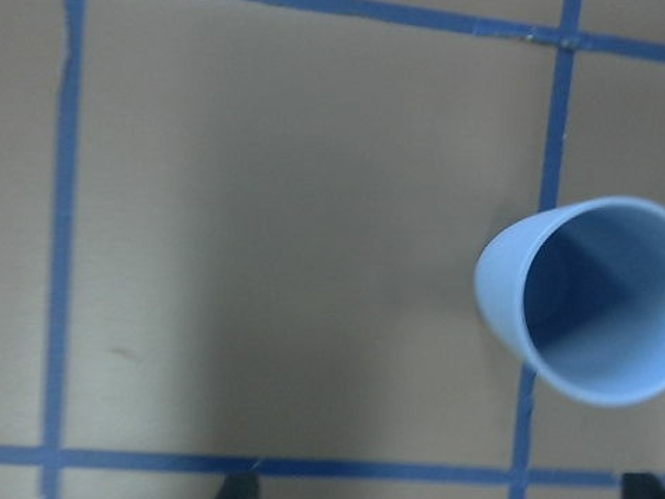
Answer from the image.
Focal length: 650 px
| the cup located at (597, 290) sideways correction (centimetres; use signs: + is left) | -9.3 |
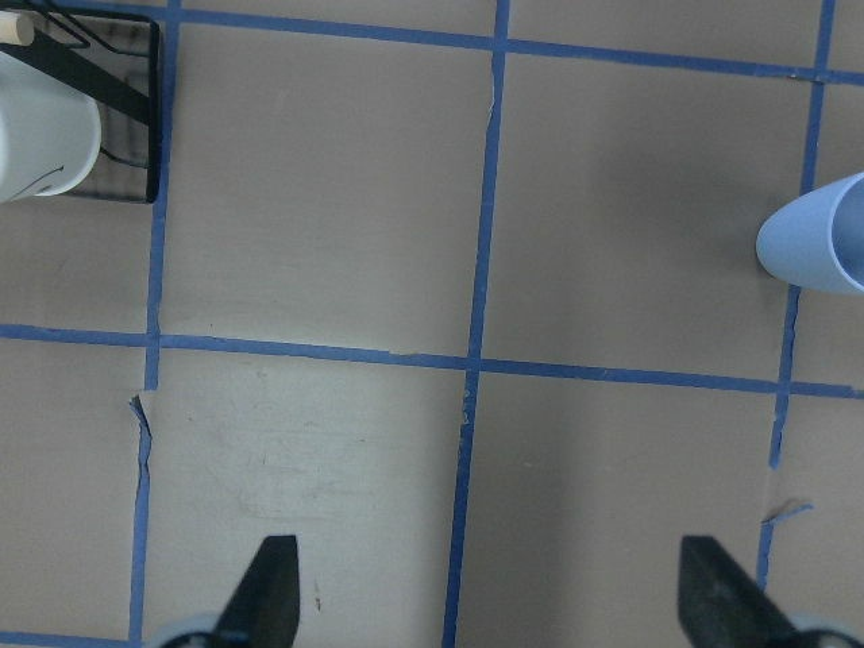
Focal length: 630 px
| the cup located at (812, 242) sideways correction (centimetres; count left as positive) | -22.4 |
